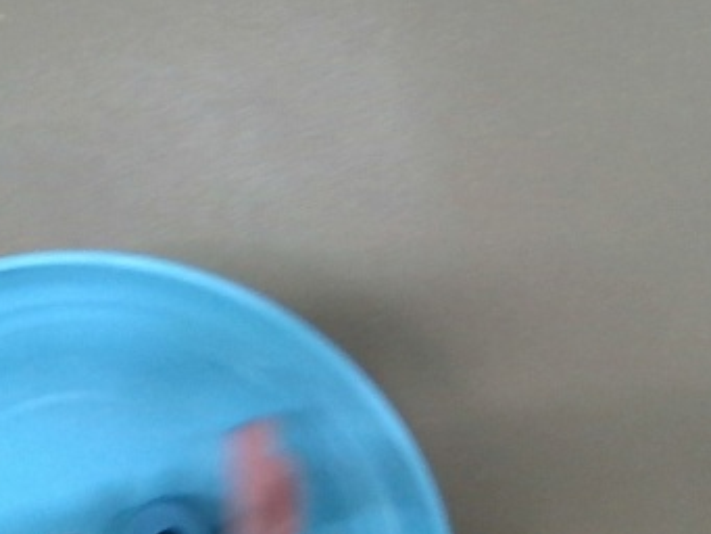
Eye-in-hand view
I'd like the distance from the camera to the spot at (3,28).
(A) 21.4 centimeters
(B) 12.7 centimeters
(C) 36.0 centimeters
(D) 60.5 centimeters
(A)
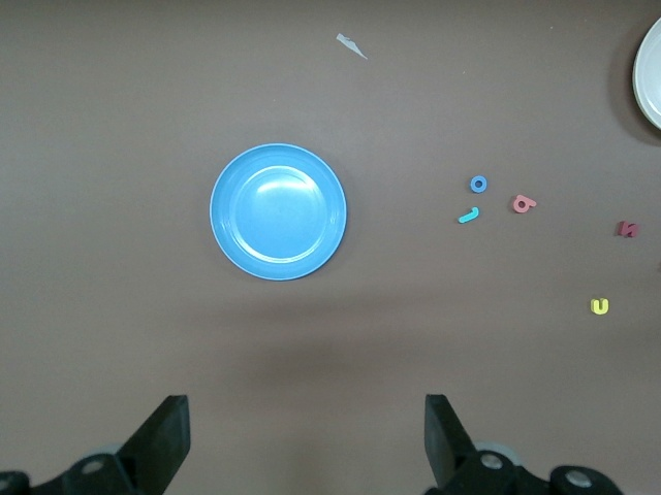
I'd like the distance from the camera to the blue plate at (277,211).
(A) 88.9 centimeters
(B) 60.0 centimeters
(B)
